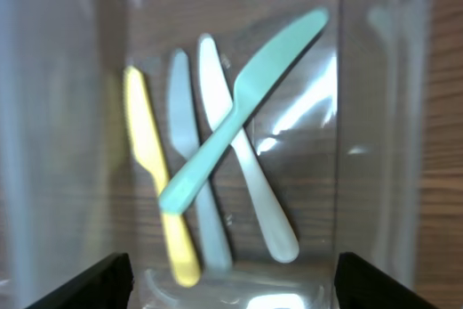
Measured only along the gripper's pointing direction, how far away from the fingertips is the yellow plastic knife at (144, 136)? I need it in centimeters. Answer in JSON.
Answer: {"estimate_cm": 14.0}
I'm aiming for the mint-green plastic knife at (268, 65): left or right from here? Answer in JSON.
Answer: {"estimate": "right"}
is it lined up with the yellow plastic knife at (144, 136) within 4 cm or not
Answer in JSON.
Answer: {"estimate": false}
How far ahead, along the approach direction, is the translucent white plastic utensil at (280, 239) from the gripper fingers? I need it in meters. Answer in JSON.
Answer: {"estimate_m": 0.098}
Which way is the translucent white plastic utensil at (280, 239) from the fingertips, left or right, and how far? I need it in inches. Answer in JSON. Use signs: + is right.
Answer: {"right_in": 1.5}
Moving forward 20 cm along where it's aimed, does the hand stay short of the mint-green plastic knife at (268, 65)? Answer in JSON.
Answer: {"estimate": false}
